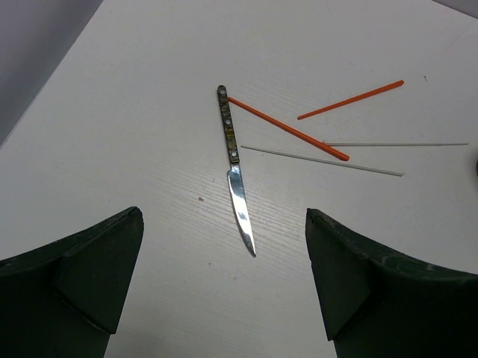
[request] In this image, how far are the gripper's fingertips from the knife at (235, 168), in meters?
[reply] roughly 0.24 m
